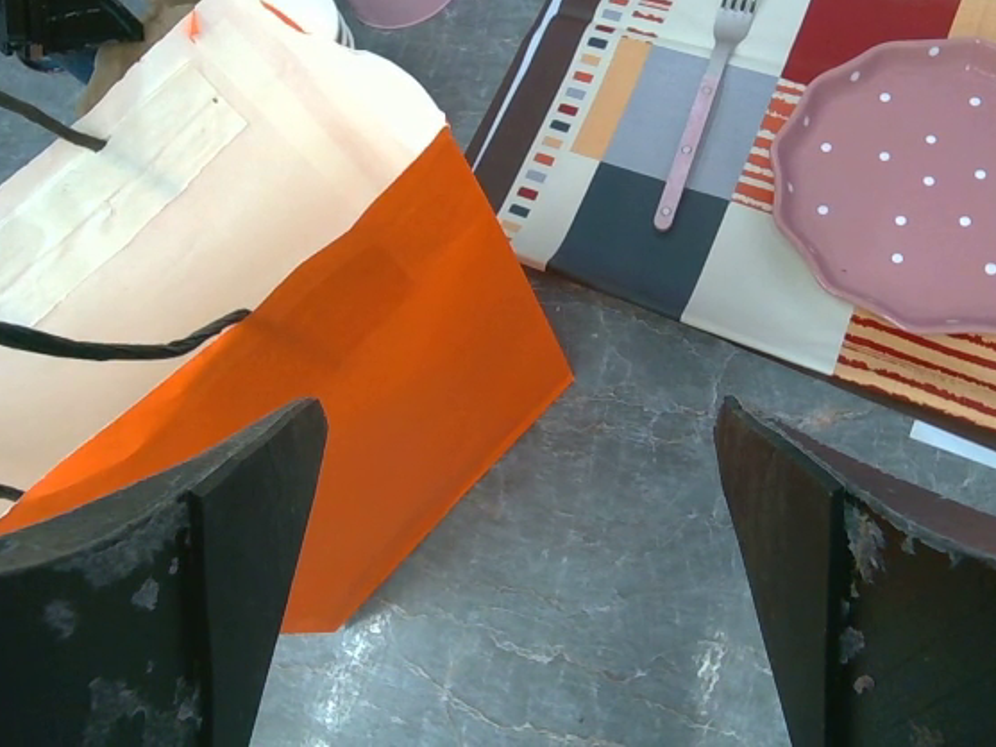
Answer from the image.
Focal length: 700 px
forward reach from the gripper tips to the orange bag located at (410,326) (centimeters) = 8.0
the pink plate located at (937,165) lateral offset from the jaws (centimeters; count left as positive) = -25.6
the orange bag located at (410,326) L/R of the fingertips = left
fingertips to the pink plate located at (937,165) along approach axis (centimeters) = 26.6
